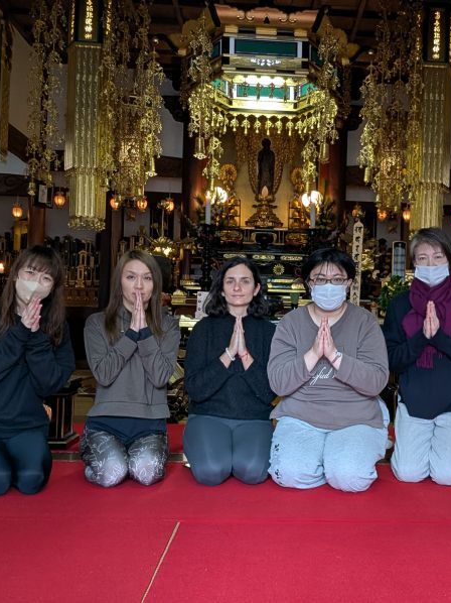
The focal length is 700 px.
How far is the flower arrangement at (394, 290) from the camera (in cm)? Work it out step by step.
Edges: (378, 306), (410, 278)
Real size ≈ 29.9 cm
Size in pixels = sqrt((410 - 378)^2 + (306 - 278)^2) = 43 px
Depth = focal length * real size / size in pixels = 700 * 29.9 / 43 = 486.7 cm
